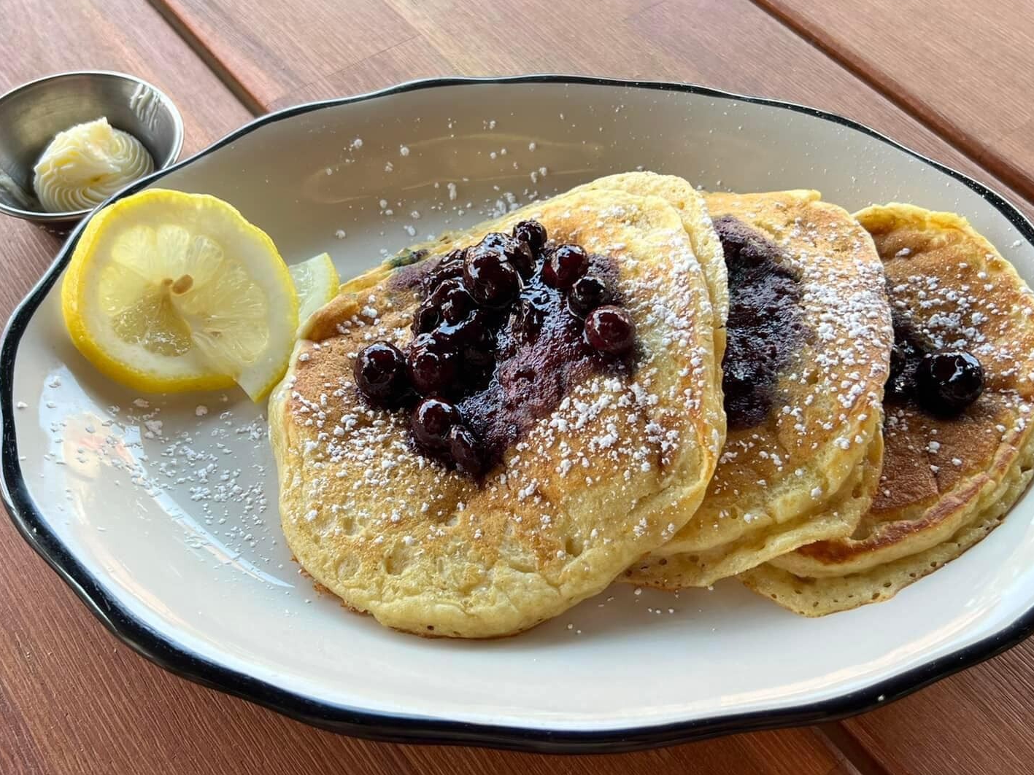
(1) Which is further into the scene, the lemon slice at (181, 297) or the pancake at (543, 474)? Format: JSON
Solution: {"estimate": "lemon slice"}
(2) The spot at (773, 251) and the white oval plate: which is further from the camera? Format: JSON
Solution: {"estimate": "spot at (773, 251)"}
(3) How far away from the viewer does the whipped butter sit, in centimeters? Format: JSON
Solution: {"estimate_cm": 42.1}
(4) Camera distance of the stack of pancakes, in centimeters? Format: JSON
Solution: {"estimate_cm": 31.6}
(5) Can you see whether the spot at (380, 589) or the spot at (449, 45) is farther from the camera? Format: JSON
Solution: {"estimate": "spot at (449, 45)"}
